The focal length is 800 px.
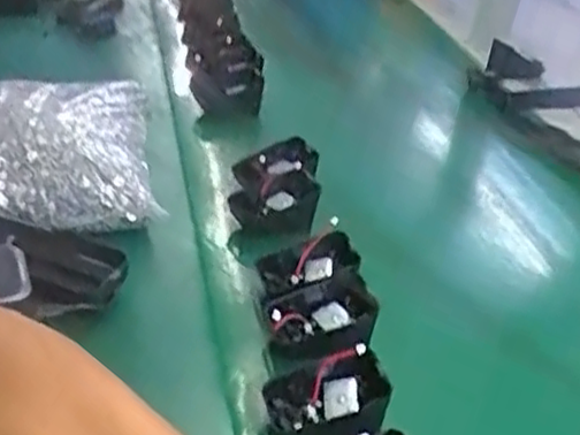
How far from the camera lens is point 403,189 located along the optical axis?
0.934 metres

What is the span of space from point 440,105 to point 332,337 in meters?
0.407

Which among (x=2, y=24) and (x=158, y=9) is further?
(x=2, y=24)

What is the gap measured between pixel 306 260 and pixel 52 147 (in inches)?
8.22

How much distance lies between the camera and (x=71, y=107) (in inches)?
29.32

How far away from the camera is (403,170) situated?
92.4 cm

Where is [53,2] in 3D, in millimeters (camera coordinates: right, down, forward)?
(-297, -270, 995)

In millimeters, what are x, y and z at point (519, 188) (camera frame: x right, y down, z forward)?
(225, -29, 787)

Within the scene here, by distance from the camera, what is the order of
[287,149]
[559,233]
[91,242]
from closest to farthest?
[91,242]
[287,149]
[559,233]

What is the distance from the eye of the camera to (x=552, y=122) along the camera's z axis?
0.865m

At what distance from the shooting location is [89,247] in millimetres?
549

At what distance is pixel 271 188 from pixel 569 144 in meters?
0.383

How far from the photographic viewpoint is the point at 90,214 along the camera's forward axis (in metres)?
0.574

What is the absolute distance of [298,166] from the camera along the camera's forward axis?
2.148 ft

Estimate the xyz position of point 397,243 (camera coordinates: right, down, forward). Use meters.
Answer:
(0.132, 0.032, 0.982)

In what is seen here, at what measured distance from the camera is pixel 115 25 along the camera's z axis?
92.2 cm

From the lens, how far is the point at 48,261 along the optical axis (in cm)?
54.7

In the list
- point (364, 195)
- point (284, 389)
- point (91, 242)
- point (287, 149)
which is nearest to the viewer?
point (284, 389)

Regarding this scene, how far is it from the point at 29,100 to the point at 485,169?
0.438 meters

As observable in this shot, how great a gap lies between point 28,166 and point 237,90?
336mm

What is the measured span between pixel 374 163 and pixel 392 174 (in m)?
0.037

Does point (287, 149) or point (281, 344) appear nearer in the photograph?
point (281, 344)

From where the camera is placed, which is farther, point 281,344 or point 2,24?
point 2,24
